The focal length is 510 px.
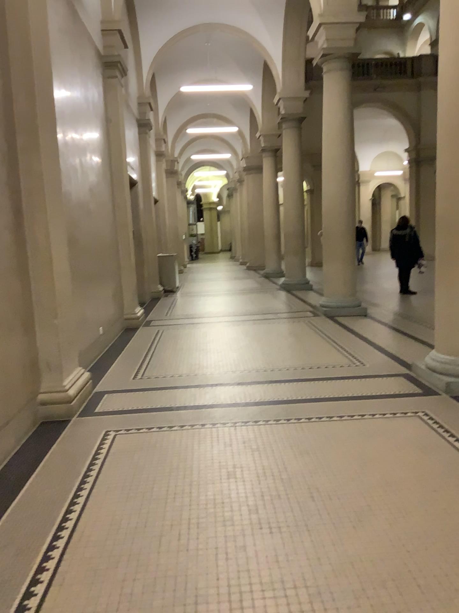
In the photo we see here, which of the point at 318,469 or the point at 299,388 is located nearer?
the point at 318,469

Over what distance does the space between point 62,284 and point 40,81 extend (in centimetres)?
160

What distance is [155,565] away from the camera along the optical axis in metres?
2.19

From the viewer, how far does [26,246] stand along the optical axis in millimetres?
3811

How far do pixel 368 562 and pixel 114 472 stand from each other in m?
1.59

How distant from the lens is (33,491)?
9.48 feet

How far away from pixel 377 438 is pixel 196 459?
4.01 feet

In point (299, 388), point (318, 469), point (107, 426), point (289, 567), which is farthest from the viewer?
point (299, 388)

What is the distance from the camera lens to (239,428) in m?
3.69

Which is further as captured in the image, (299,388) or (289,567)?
(299,388)

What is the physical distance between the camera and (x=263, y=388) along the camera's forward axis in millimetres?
4605

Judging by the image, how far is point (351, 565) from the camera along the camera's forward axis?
6.97 feet

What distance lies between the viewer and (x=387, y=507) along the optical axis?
2551 millimetres

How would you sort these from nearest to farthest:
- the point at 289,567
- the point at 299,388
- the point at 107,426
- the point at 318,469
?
1. the point at 289,567
2. the point at 318,469
3. the point at 107,426
4. the point at 299,388

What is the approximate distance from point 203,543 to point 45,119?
333 cm

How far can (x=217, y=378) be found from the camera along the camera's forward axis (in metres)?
4.93

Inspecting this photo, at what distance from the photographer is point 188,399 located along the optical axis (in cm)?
437

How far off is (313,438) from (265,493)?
0.82m

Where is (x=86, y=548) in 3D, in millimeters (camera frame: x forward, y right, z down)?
(2334, -654, 1140)

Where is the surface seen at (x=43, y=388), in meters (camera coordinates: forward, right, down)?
(4.03, -1.47, 0.70)

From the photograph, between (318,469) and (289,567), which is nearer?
(289,567)

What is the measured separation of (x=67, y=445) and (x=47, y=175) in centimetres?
208

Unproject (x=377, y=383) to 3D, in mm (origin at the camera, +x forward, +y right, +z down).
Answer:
(4574, 1344, 749)
